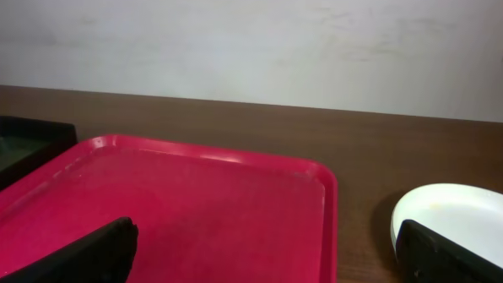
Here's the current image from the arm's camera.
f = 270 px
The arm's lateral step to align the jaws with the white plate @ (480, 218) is 10.0 inches right.
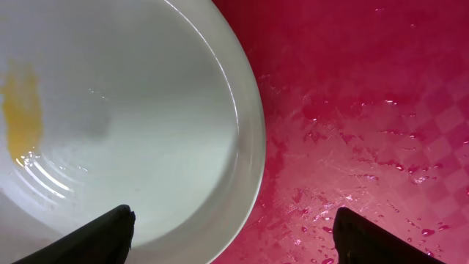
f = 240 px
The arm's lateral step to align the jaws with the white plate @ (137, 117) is 2.0 inches left.
